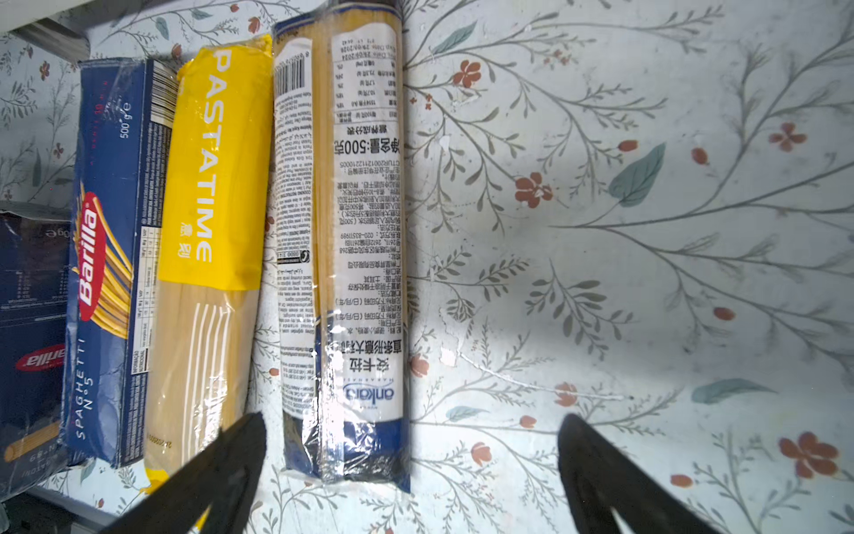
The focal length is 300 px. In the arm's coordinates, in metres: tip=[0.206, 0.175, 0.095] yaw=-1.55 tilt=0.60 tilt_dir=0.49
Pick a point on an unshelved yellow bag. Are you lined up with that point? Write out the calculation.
Unshelved yellow bag: pixel (212, 161)
Going straight down, the gripper lands at: (451, 359)
Gap right in the picture ≈ -0.145 m
Gap up in the picture ≈ 0.116 m
Picture right, in the arm's axes = (cos(yaw), sin(yaw)) = (cos(-1.55), sin(-1.55)) = (0.021, -1.000)
Picture up, in the arm's axes = (-sin(yaw), cos(yaw)) = (1.000, 0.021)
Move = gap right × picture right + gap up × picture up = -0.145 × (0.021, -1.000) + 0.116 × (1.000, 0.021) = (0.113, 0.147) m
Goal = tip + move = (0.206, 0.175) + (0.113, 0.147) = (0.319, 0.322) m
Length of the move = √(0.113² + 0.147²) = 0.185 m
Lined up (within 0.02 m)? 0.185 ≥ 0.02, so no
